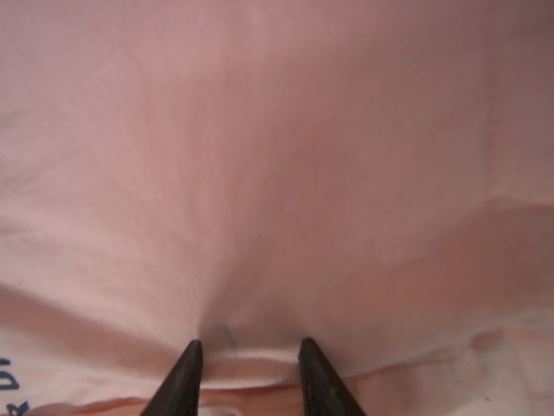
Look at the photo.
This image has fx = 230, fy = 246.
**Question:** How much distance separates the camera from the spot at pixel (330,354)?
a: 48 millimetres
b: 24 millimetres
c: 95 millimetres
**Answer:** c: 95 millimetres

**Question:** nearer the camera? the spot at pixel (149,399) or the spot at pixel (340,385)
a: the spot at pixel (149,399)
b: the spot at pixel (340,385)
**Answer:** b: the spot at pixel (340,385)

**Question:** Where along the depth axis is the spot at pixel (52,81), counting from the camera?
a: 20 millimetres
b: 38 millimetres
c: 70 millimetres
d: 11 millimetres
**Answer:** c: 70 millimetres

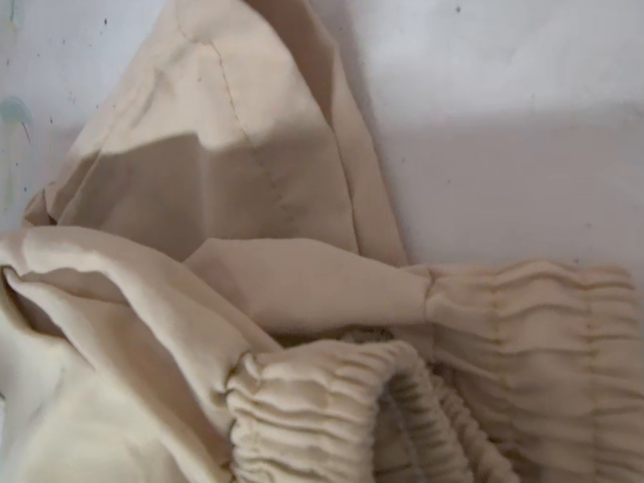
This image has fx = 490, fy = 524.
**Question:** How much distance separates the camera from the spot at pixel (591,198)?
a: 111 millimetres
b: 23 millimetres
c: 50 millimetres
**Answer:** a: 111 millimetres

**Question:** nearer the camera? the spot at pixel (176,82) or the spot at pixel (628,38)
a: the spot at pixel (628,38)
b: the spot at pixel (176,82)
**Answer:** a: the spot at pixel (628,38)

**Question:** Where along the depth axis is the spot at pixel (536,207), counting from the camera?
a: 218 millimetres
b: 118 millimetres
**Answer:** b: 118 millimetres

